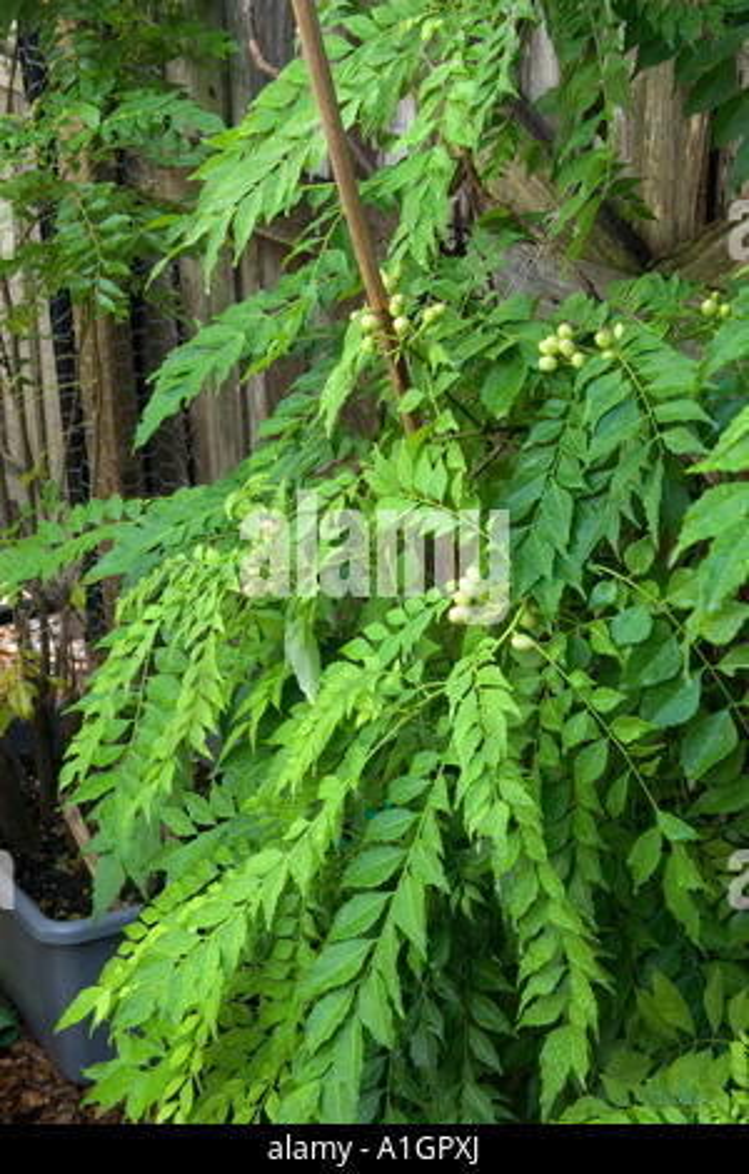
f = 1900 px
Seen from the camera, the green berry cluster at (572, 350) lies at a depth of 1.28m.
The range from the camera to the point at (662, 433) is 1.22m.
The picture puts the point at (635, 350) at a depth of 1.25m.
